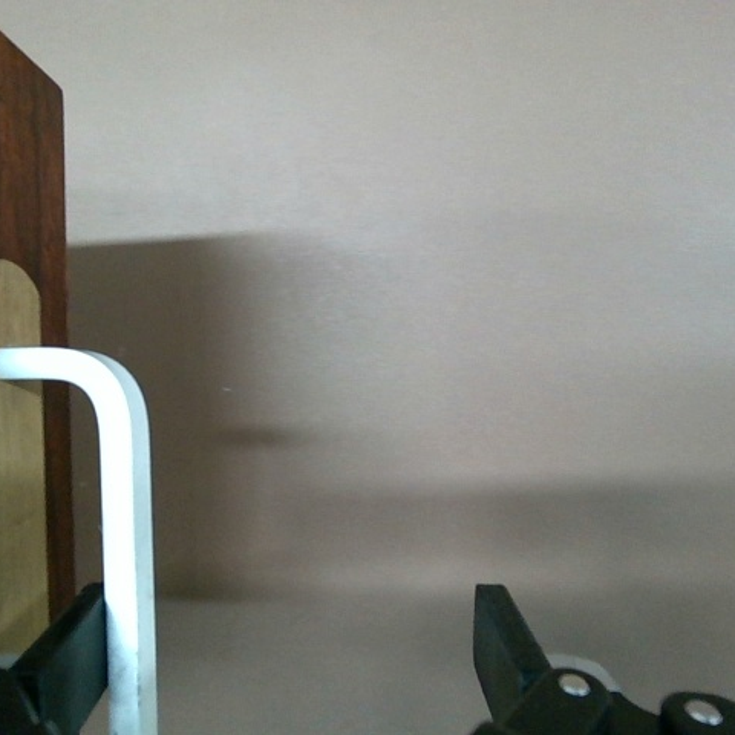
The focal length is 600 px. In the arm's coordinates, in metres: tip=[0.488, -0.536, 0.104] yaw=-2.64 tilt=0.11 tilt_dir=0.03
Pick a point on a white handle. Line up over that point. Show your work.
White handle: at (114, 394)
Spot straight below the gripper: (340, 497)
Gap right in the image ≈ -0.038 m
Gap up in the image ≈ 0.060 m
Image right, in the arm's axes = (cos(yaw), sin(yaw)) = (cos(-2.64), sin(-2.64)) = (-0.877, -0.481)
Image up, in the arm's axes = (-sin(yaw), cos(yaw)) = (0.481, -0.877)
Move = gap right × image right + gap up × image up = -0.038 × (-0.877, -0.481) + 0.060 × (0.481, -0.877) = (0.062, -0.034) m
Goal = tip + move = (0.488, -0.536) + (0.062, -0.034) = (0.550, -0.570) m
Length of the move = √(0.062² + (-0.034)²) = 0.071 m
Already lined up (within 0.02 m)? 0.071 ≥ 0.02, so no
